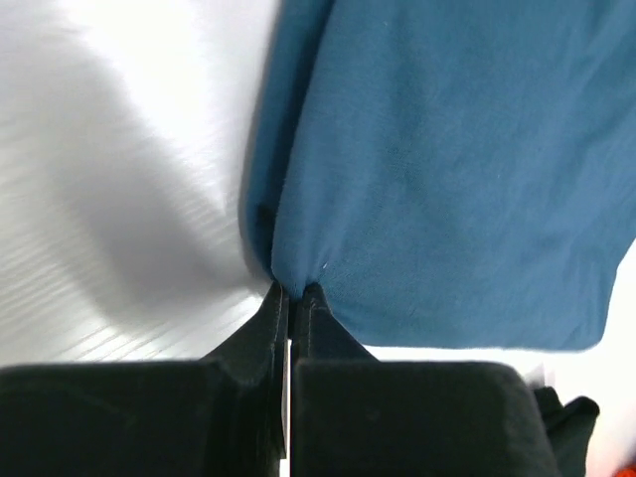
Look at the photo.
Would you say the teal-blue shirt at (447,169) lies more than 30 cm from where the camera is?
Options: No | Yes
Answer: No
I need to know which of pixel (522,242) and pixel (114,158) is farther from the camera.
Options: pixel (522,242) | pixel (114,158)
Answer: pixel (522,242)
Can you tell how far pixel (203,138) is from the camera?
Options: 6.0 cm | 12.6 cm
Answer: 12.6 cm
Has pixel (455,239) got more than 8 cm of space between it and the camera?
Options: No | Yes
Answer: Yes
How far away from the viewer does pixel (59,216) sit?
Options: 116.8 cm | 53.6 cm | 24.6 cm | 11.3 cm
Answer: 11.3 cm
I'm wondering how far pixel (455,239) is from the teal-blue shirt at (447,169).
Options: 3.6 cm | 2.4 cm
Answer: 3.6 cm
